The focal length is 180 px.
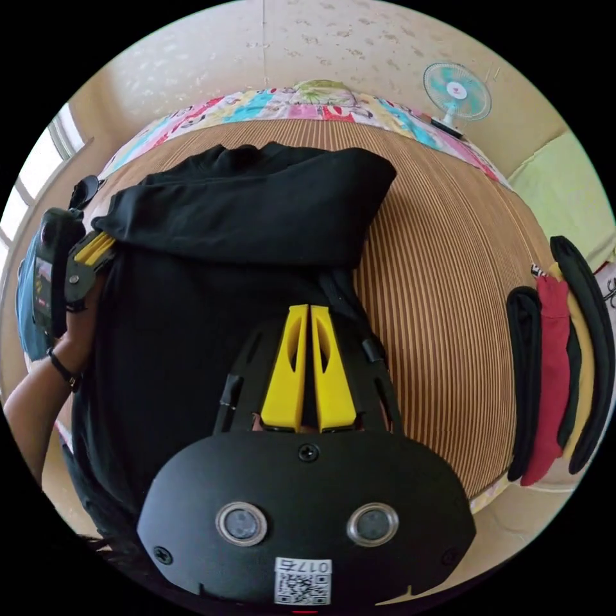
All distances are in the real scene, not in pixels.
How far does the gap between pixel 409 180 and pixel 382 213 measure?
139mm

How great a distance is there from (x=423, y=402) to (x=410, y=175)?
37.3 cm

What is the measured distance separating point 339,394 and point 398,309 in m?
0.133

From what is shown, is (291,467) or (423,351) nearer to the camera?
(291,467)

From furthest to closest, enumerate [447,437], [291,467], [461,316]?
[461,316] > [447,437] > [291,467]

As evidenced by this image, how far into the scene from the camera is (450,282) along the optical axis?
0.597 feet

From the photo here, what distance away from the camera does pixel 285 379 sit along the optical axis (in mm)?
73

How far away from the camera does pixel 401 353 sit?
0.509 feet

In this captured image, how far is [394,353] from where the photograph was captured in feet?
0.507

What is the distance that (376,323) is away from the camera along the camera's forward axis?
16.3cm

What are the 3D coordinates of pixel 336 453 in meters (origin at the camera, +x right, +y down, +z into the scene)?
(0.009, 0.041, 0.043)

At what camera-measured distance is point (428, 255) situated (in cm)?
19.2

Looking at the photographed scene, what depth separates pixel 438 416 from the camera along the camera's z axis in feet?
0.442

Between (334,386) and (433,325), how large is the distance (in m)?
0.156

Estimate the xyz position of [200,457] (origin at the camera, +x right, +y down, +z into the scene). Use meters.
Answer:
(-0.033, 0.045, 0.039)

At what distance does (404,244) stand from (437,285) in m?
0.064

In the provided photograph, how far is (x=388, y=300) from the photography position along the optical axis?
0.560 ft

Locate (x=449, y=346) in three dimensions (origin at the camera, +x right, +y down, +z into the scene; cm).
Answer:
(15.7, 3.7, 15.8)

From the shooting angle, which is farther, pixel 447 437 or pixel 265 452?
pixel 447 437

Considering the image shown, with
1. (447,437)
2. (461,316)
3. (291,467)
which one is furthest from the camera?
(461,316)

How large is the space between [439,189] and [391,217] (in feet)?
0.618

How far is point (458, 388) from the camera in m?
0.143
